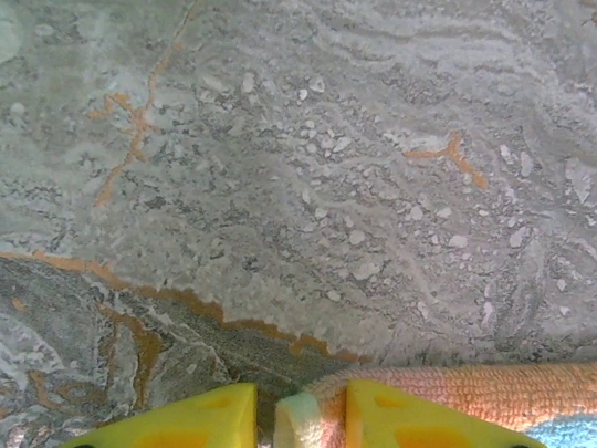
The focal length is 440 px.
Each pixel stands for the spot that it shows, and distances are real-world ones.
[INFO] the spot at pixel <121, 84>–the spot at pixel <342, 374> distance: 0.07 meters
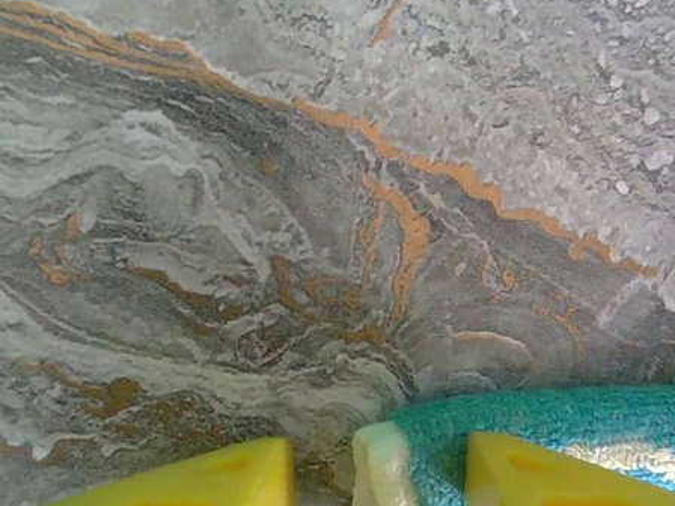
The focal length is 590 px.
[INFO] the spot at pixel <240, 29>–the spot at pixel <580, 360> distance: 0.08 meters
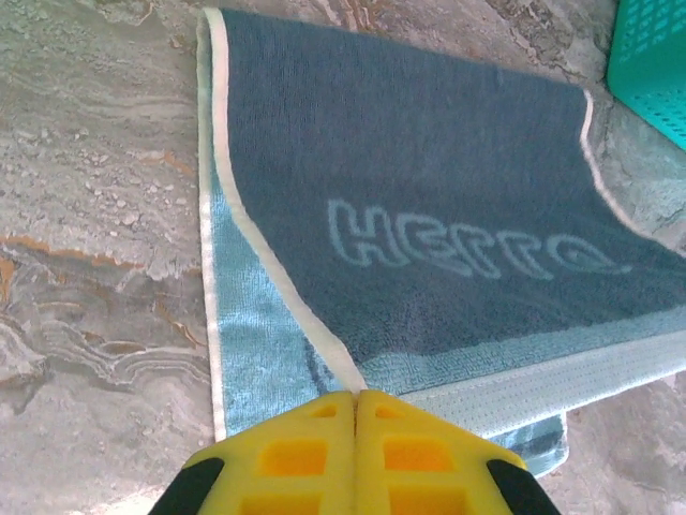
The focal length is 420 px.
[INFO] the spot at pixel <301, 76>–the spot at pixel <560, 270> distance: 0.16 meters
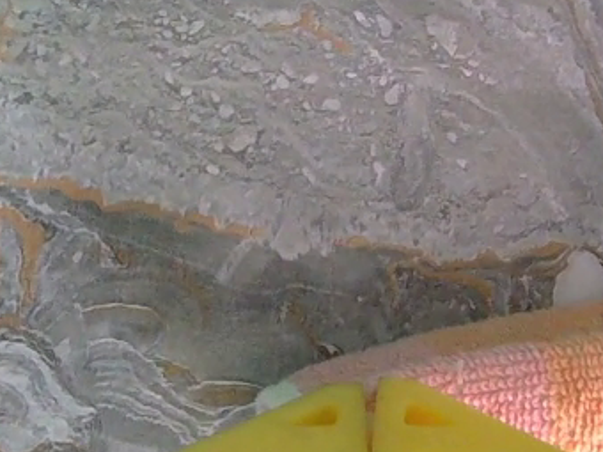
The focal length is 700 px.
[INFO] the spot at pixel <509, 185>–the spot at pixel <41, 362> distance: 0.11 meters
